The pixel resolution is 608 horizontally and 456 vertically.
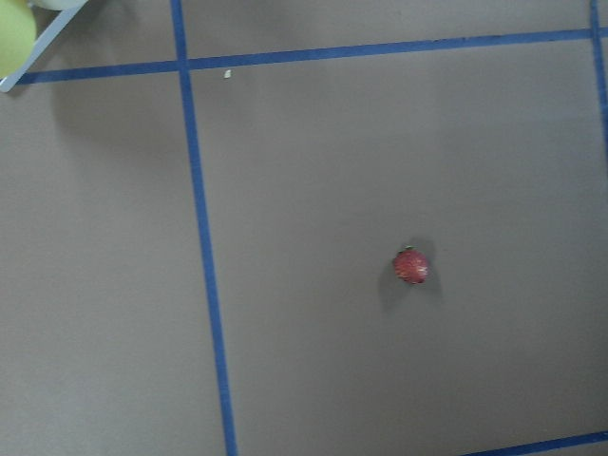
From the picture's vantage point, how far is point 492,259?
16.69 inches

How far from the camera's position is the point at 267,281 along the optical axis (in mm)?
406

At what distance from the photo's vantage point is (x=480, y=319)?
1.389 feet

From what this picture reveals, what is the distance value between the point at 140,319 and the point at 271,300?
0.388 feet

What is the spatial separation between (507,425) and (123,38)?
0.509m

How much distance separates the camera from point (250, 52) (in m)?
0.403

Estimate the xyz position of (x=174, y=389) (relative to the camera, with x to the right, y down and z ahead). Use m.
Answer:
(-0.118, 0.143, 0.400)

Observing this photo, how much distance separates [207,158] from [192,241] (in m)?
0.077

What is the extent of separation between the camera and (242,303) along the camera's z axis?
0.405 meters

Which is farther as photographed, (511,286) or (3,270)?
(511,286)

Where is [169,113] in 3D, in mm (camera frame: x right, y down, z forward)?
(-121, -105, 397)

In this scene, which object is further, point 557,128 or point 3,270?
point 557,128

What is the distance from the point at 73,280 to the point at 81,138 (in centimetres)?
12.6

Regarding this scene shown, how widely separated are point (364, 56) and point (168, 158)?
8.00 inches

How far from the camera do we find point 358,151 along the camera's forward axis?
0.412m

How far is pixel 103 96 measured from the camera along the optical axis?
0.392 meters

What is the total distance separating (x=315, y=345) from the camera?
16.16 inches

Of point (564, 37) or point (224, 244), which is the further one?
point (564, 37)

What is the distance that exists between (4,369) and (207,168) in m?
0.252

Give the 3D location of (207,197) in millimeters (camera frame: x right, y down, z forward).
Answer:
(-88, -30, 401)

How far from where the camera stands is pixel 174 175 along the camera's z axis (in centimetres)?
39.8
